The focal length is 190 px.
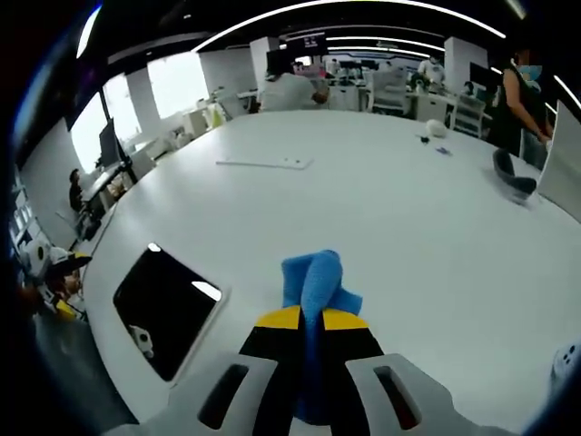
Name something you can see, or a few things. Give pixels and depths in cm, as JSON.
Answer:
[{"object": "white worktop", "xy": [399, 200], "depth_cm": 30.5}, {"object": "blue cleaning cloth", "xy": [313, 282], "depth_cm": 10.9}, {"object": "flat white strip", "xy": [265, 163], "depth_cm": 45.5}]

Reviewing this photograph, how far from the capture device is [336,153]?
45.6 cm

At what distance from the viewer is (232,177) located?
428 mm

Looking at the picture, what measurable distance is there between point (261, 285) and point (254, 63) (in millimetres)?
7017

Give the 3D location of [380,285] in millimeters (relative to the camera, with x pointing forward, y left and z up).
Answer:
(203, -91, -74)

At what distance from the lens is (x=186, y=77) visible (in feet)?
10.846

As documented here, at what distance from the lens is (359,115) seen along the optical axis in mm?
728

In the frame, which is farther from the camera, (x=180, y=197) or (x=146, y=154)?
(x=146, y=154)

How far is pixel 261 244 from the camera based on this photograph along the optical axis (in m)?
0.270

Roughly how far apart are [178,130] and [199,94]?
3.880ft

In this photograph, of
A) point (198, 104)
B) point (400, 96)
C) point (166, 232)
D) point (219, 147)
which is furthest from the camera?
point (198, 104)

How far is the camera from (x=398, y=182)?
13.51 inches

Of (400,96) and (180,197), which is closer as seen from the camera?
(180,197)

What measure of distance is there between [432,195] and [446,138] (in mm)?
453

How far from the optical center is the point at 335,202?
0.318 m

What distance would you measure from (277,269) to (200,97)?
5767mm

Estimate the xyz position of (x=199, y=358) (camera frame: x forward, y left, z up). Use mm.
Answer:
(154, 119, -156)

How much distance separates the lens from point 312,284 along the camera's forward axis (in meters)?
0.108
